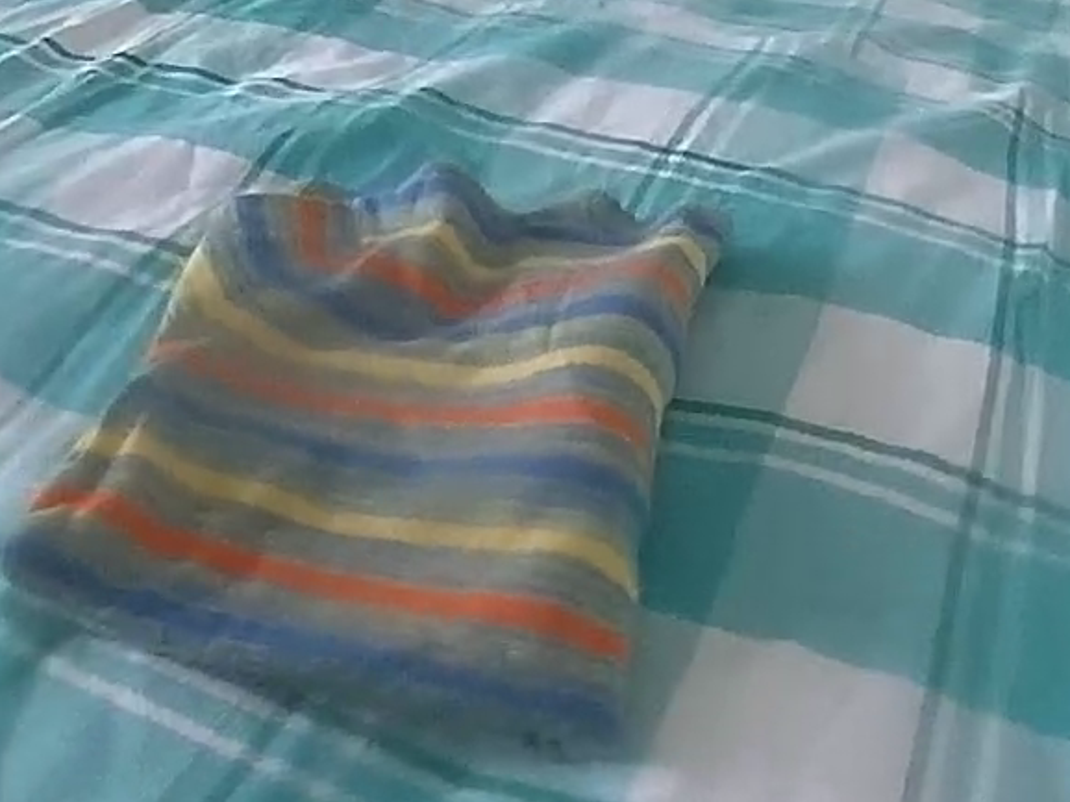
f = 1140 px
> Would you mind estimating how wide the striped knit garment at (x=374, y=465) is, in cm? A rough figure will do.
17
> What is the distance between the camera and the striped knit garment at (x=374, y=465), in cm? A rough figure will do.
35
